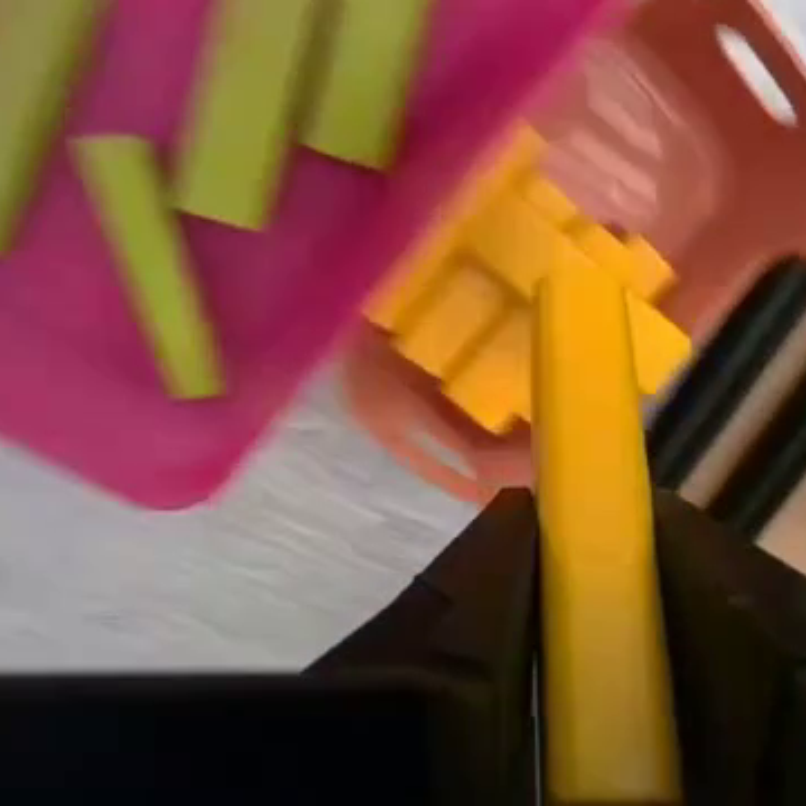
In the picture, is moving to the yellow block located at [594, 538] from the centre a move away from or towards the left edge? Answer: Away from.
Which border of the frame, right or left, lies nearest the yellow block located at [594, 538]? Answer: Right.
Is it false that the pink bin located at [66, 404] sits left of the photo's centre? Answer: No.
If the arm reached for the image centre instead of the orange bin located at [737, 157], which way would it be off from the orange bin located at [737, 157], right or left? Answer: Left.
